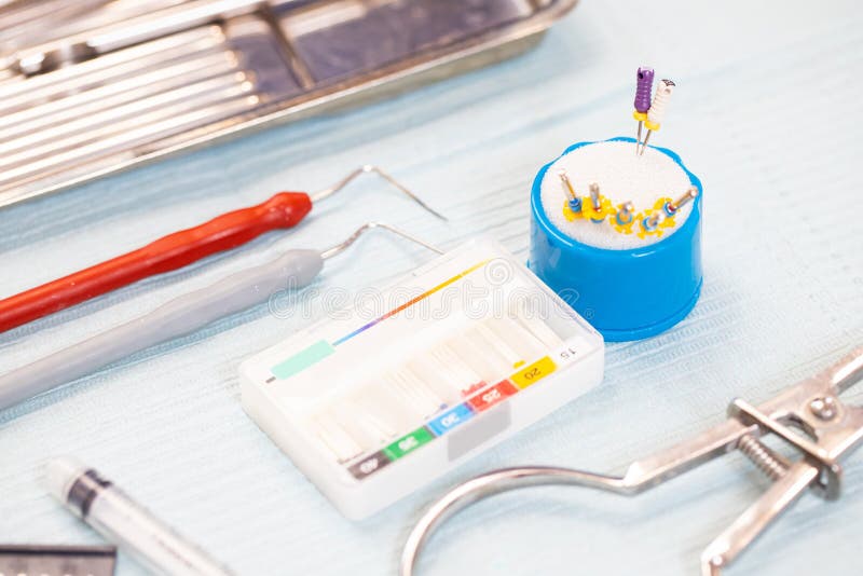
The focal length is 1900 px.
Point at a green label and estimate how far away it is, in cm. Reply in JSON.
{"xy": [302, 359], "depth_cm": 42.5}
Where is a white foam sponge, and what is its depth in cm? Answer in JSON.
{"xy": [616, 188], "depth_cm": 42.4}
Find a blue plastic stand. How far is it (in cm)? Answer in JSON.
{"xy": [621, 273], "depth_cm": 42.3}
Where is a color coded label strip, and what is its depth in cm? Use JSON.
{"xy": [329, 348], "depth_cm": 42.7}
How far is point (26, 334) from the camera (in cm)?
44.7
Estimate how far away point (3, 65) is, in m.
0.503
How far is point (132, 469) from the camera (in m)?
0.420
